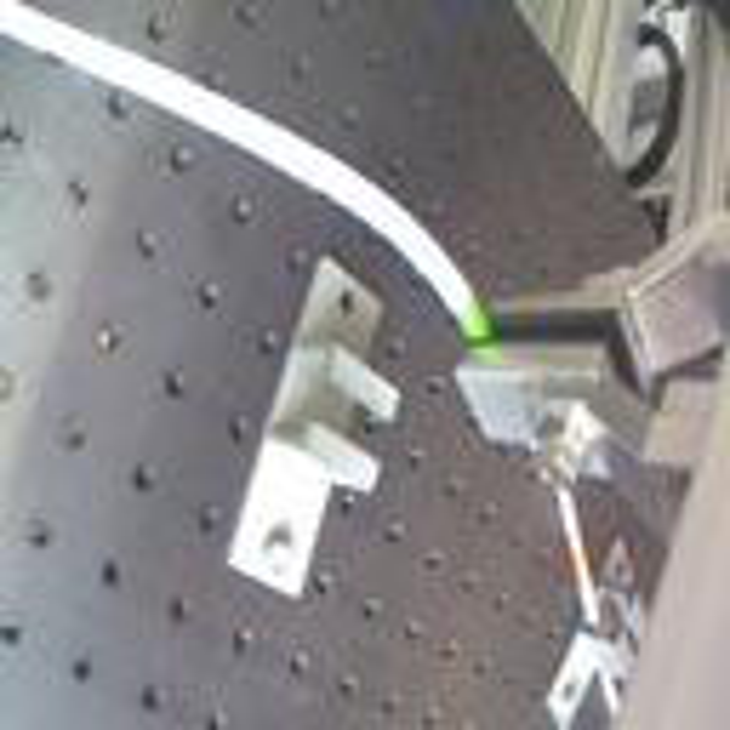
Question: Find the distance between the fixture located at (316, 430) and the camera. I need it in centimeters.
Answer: 18.4 cm.

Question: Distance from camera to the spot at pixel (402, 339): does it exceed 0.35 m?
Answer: No.

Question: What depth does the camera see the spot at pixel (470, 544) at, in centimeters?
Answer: 26.3 cm.

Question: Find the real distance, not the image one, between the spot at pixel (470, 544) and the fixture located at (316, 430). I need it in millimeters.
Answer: 110 mm.

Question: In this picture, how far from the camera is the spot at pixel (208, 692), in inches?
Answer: 7.5 in.

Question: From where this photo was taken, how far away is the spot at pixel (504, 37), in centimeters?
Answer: 28.4 cm.

